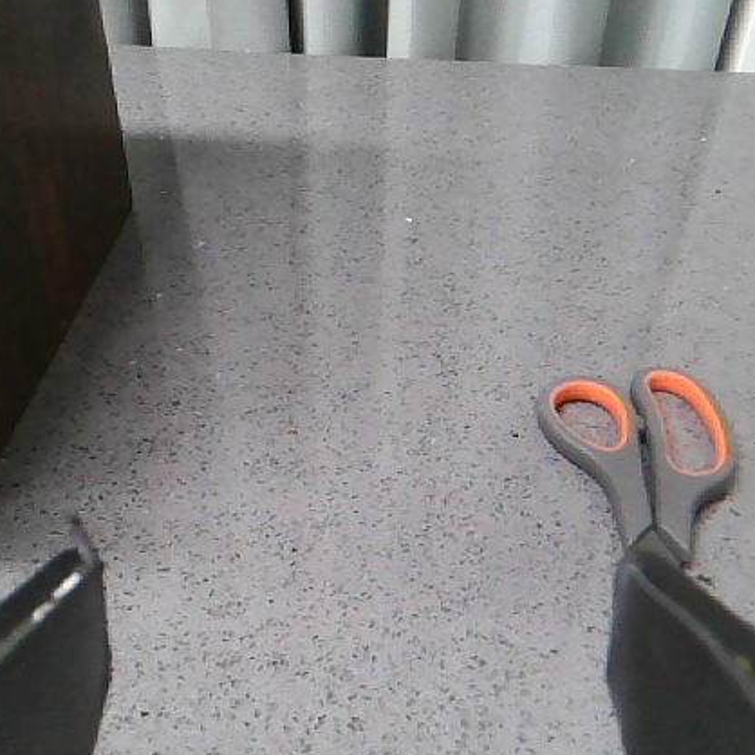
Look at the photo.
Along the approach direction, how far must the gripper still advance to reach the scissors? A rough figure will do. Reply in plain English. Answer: 20 cm from the fingertips.
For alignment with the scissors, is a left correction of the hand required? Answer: nope
